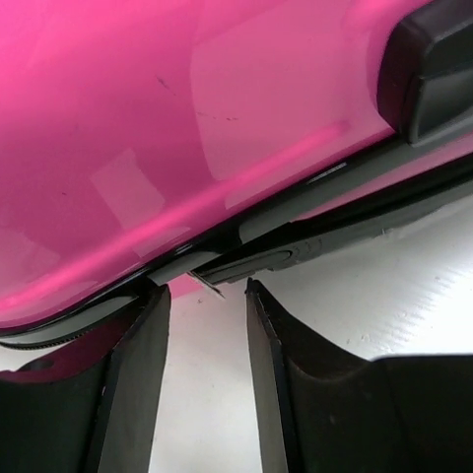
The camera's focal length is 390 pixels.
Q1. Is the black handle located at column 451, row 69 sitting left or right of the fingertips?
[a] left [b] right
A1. b

